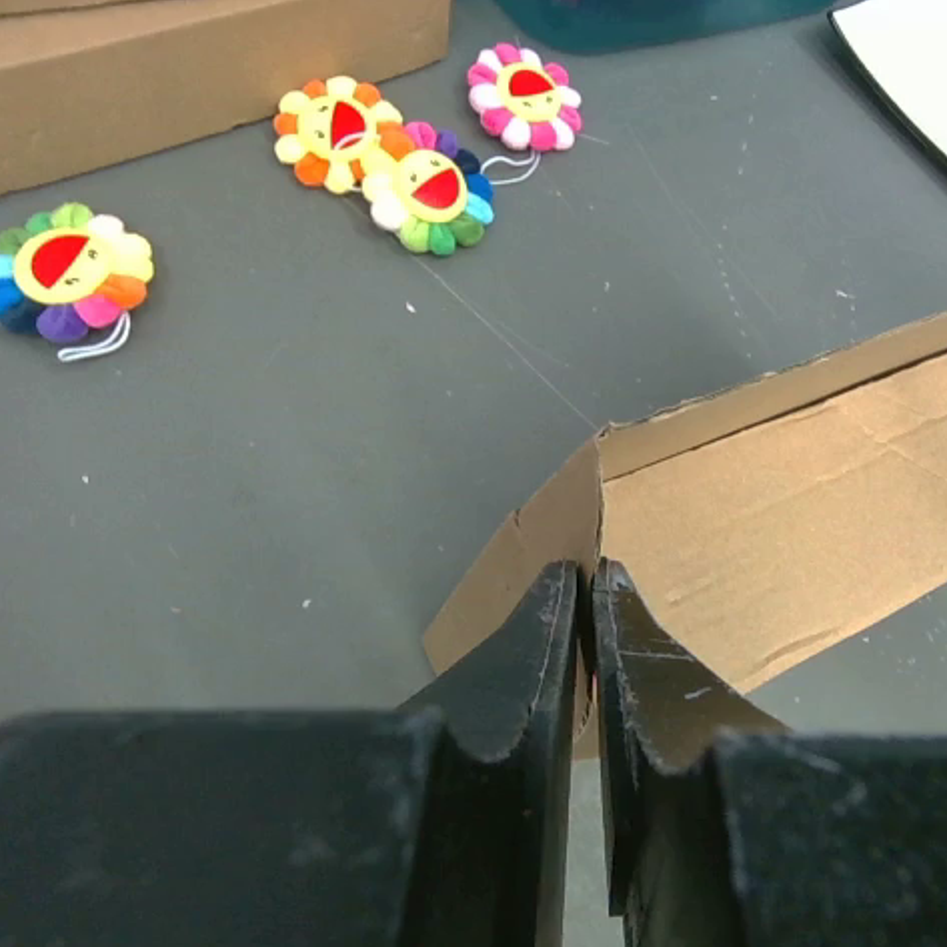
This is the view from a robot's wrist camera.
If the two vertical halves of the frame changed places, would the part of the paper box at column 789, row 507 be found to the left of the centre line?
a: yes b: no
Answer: a
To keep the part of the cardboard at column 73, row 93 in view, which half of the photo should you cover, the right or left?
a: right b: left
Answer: a
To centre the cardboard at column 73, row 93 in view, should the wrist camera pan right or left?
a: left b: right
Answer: a
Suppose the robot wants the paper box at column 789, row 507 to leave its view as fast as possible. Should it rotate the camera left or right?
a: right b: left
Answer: b
